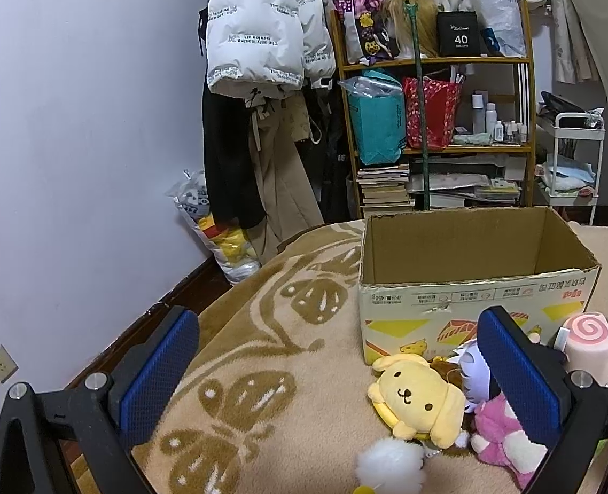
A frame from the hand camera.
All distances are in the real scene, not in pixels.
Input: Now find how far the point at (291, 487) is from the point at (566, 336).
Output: About 11.0 in.
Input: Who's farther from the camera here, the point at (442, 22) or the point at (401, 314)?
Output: The point at (442, 22).
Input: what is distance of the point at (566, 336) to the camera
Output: About 8.7 in.
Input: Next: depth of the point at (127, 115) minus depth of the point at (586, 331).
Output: About 29.2 in.
